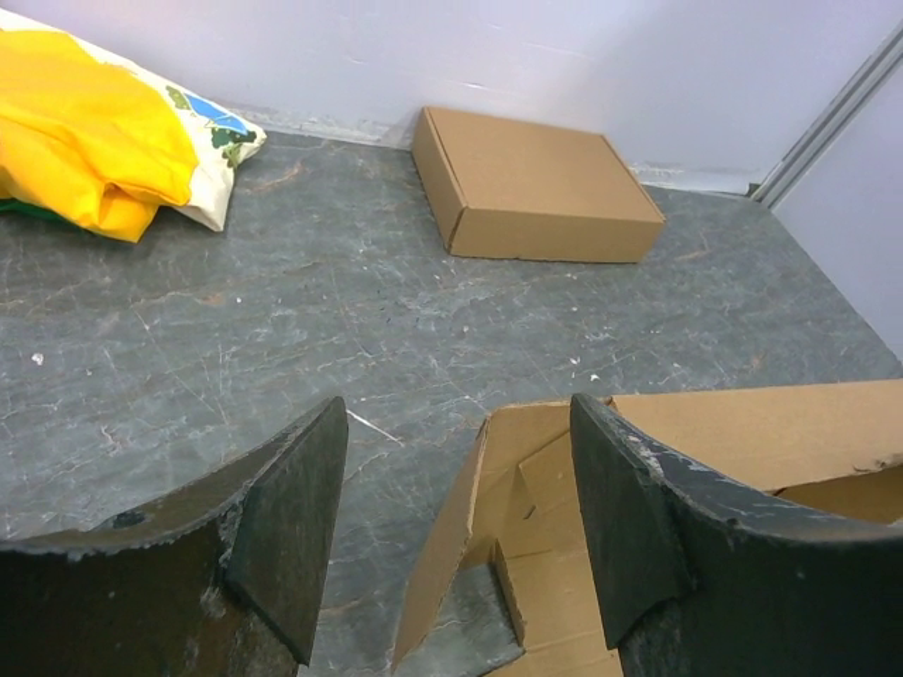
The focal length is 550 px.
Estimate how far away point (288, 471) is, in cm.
9.9
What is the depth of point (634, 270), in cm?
66.9
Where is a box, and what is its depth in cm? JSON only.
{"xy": [515, 189], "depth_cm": 58.6}
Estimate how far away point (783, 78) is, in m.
0.77
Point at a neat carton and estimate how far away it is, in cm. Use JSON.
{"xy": [810, 443], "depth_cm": 28.8}
